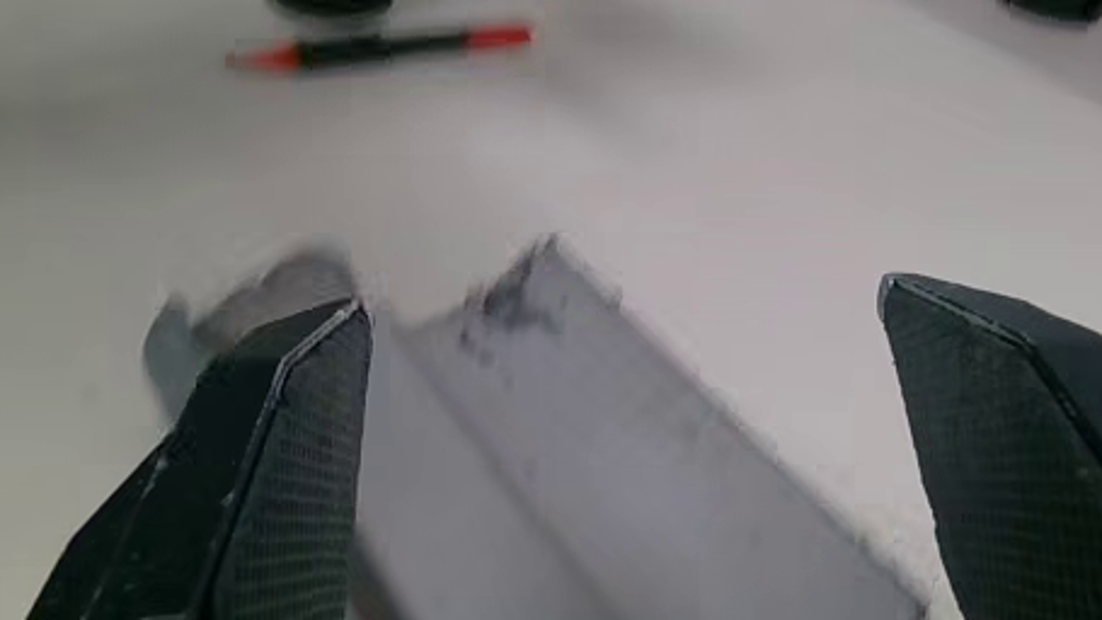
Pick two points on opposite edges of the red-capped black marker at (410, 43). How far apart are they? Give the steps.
Actual span ≈ 13.9 cm
Edges: (228, 64), (534, 30)
Span in the image = √((534 − 228)² + (64 − 30)²) = 308 px
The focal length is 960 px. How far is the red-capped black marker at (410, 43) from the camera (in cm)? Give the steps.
Depth = focal length × actual span ÷ span in the image = 960 × 13.9 ÷ 308 = 43.3 cm
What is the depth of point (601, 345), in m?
0.28
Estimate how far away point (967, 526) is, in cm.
8.3
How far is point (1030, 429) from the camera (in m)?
0.07
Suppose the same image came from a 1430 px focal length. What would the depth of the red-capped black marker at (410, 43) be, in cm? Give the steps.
Depth = focal length × actual span ÷ span in the image = 1430 × 13.9 ÷ 308 = 64.5 cm
